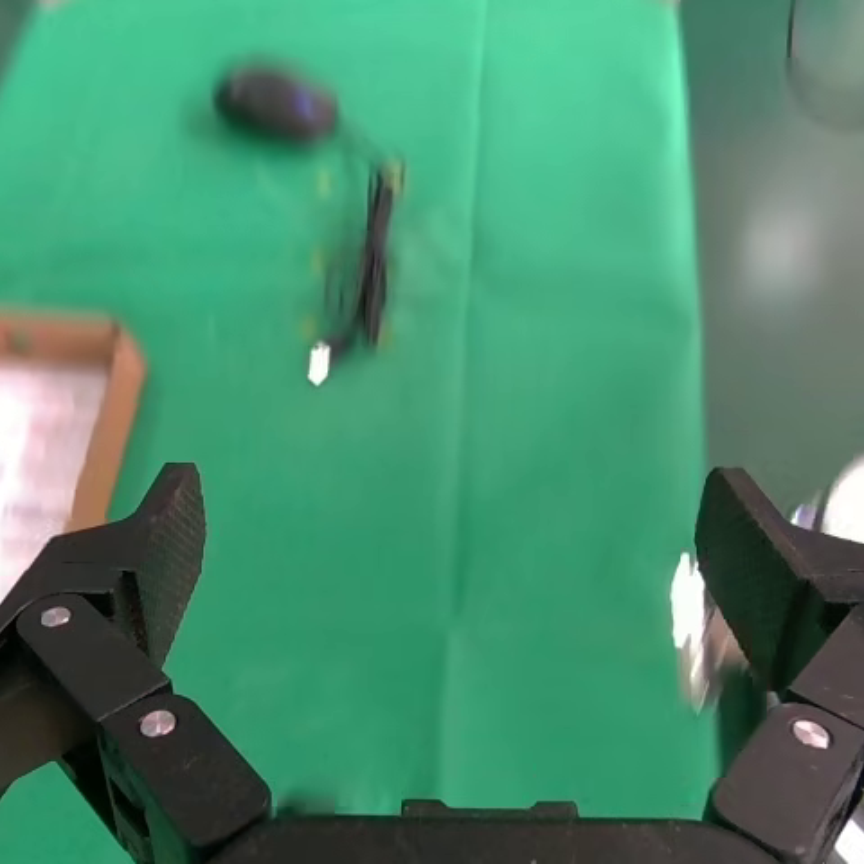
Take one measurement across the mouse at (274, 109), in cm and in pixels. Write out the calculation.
Physical size ≈ 5.1 cm
Endpoints: (264, 136), (290, 73)
Size in the image = √((290 − 264)² + (136 − 73)²) = 68 px
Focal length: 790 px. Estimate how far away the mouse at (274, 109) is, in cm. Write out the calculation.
Distance from the camera = focal length × physical size ÷ size in the image = 790 × 5.1 ÷ 68 = 59.2 cm
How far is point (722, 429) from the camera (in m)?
0.482
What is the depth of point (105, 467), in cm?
48.5
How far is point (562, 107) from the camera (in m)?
0.592
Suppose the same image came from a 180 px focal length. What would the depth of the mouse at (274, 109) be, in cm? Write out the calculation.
Distance from the camera = focal length × physical size ÷ size in the image = 180 × 5.1 ÷ 68 = 13.5 cm
